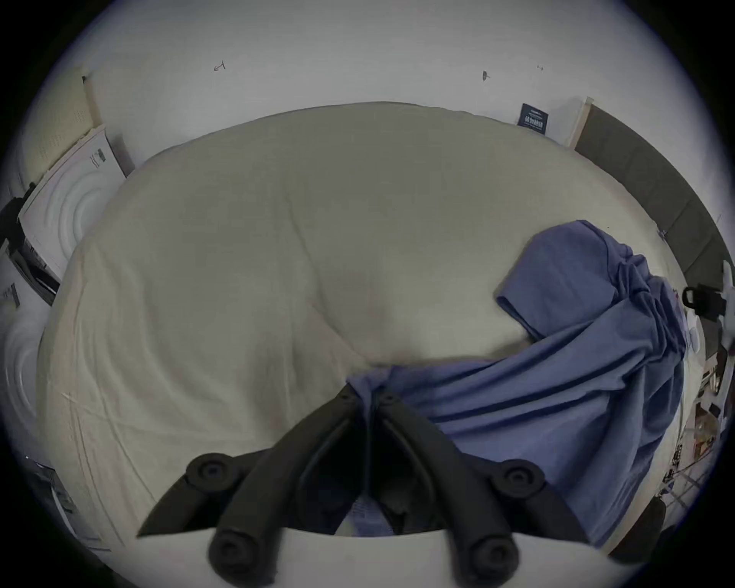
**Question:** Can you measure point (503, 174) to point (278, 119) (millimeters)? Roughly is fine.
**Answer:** 619

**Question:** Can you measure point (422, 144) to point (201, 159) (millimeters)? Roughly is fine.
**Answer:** 479

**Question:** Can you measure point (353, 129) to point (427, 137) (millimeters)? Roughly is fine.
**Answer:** 147

